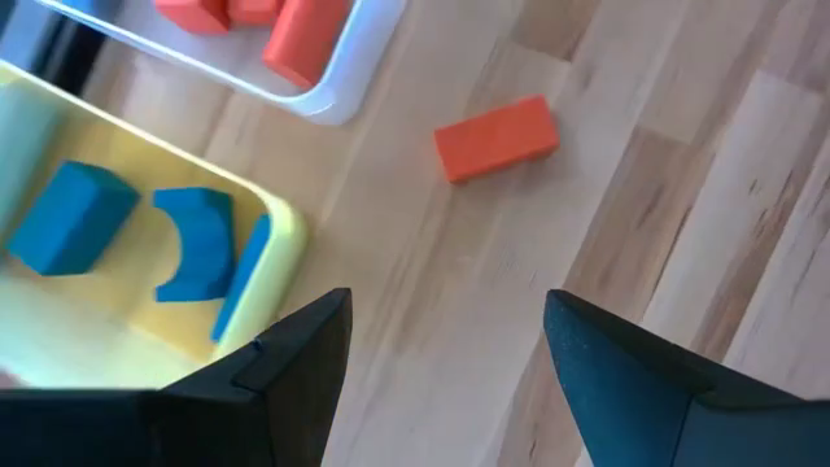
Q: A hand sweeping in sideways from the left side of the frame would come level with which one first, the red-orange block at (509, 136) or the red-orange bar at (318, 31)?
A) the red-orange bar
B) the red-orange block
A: A
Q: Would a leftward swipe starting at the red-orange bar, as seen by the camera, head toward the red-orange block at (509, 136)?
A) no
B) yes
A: A
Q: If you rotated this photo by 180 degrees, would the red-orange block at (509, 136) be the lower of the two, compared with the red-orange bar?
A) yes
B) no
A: B
